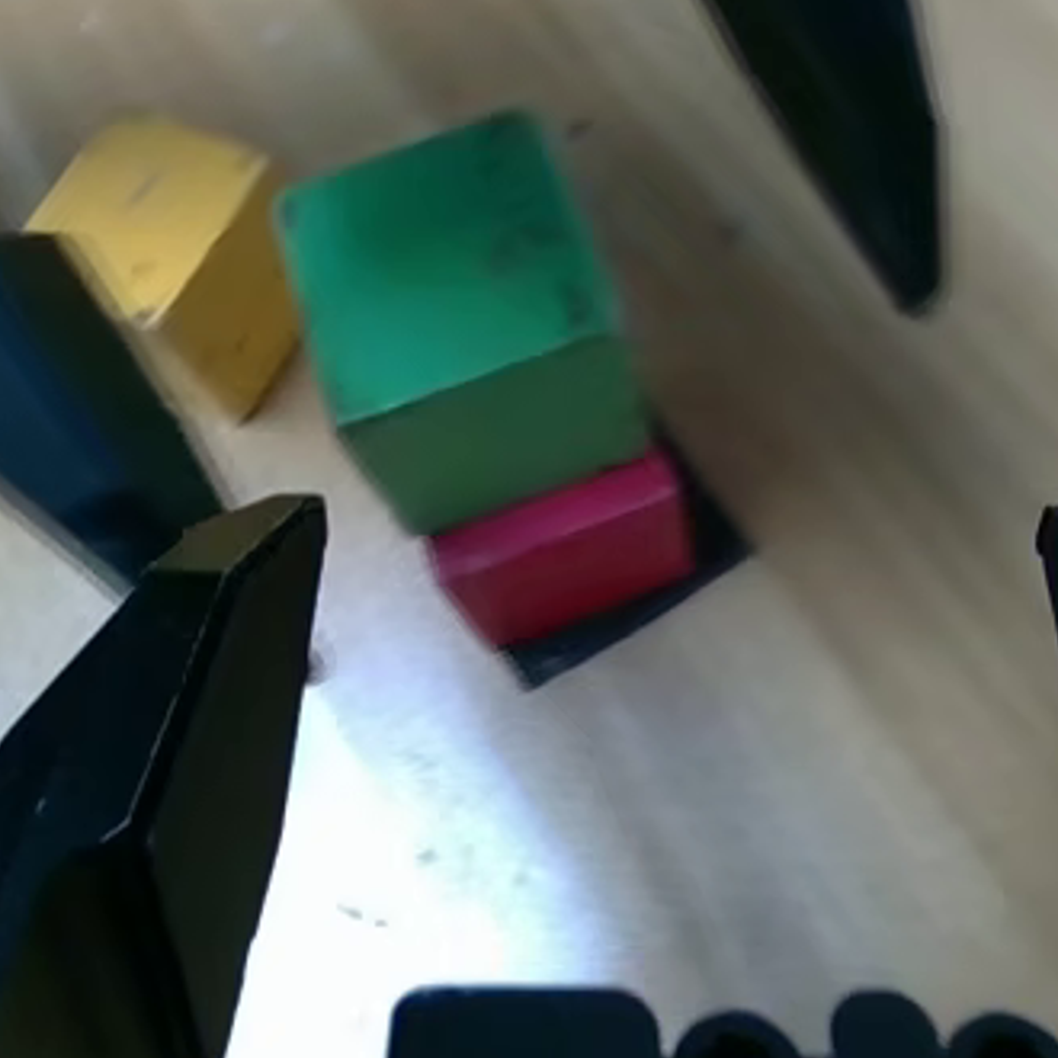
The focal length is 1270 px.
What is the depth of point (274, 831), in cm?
11.0
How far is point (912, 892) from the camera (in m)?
0.203
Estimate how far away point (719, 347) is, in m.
0.251
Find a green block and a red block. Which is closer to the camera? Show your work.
Green block: at (456, 335), depth ≈ 16.7 cm
Red block: at (565, 543), depth ≈ 19.7 cm
Compare the depths: 16.7 < 19.7
Closer to the camera: green block
